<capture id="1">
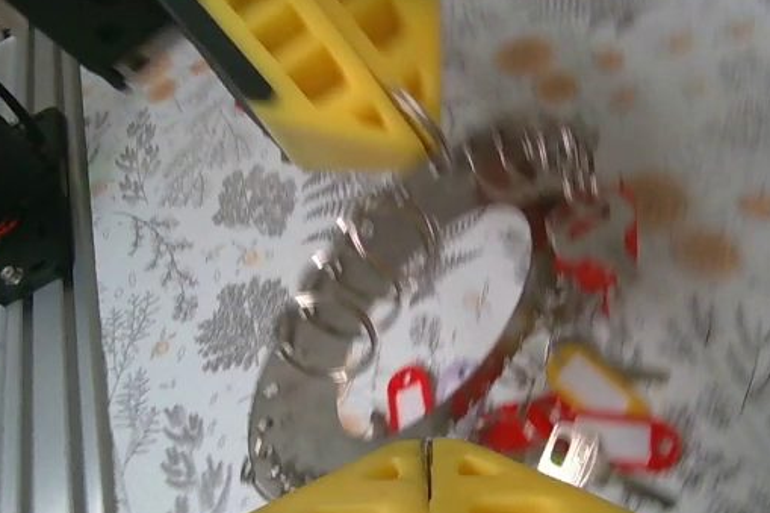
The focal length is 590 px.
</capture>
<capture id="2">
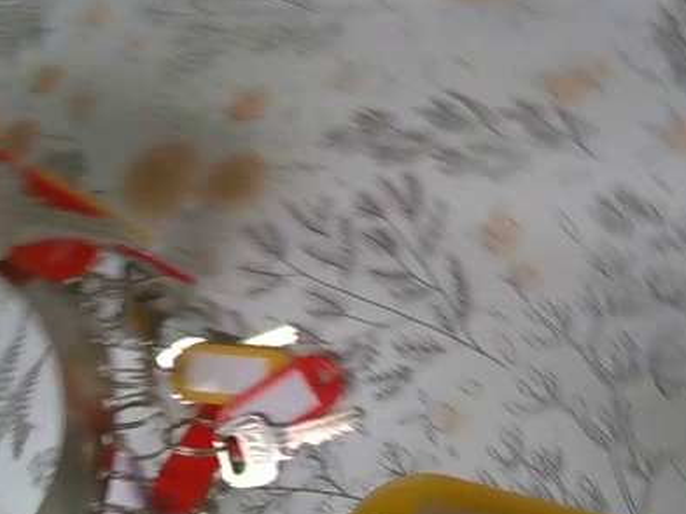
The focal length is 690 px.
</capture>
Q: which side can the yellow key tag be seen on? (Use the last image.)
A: Left
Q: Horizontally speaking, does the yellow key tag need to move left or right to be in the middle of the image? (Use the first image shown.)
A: Left
